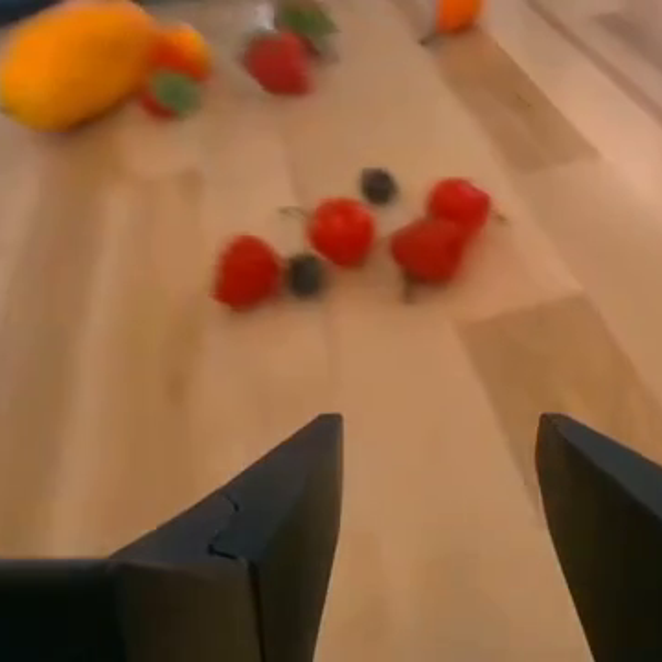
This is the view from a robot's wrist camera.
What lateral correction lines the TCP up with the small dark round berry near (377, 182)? 0.018 metres to the left
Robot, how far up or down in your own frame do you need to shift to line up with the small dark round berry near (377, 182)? 0.031 metres up
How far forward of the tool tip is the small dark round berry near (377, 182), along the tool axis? 0.158 metres
